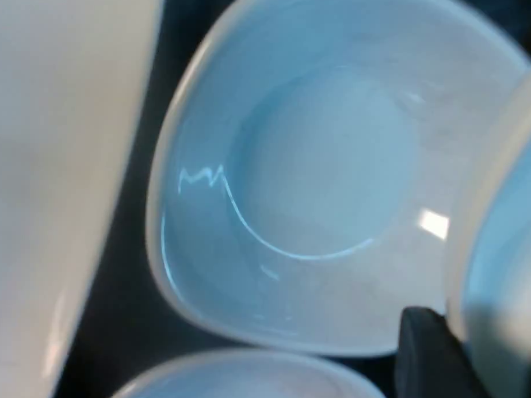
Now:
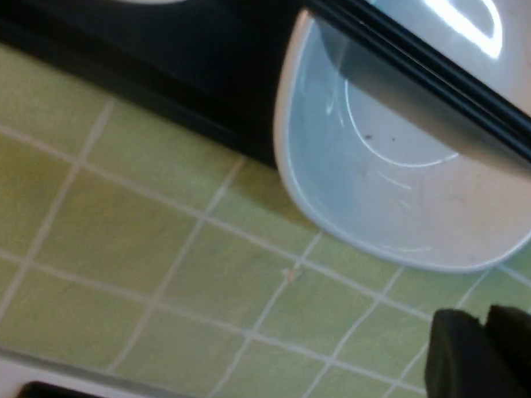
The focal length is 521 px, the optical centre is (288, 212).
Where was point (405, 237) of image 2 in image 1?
out of view
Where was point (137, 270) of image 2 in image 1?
out of view
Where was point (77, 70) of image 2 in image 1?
out of view
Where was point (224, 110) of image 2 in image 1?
out of view
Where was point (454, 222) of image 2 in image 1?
out of view
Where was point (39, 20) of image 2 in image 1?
out of view
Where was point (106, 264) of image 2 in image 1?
out of view
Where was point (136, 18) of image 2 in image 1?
out of view
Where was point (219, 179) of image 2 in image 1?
out of view
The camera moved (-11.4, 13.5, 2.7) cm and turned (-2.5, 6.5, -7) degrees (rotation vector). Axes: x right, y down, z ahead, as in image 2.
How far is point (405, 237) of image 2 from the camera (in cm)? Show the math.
In image 1: out of view, so can't triangulate
Depth ≈ 20.2 cm
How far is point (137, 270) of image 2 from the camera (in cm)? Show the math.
In image 1: out of view, so can't triangulate
Depth ≈ 19.4 cm
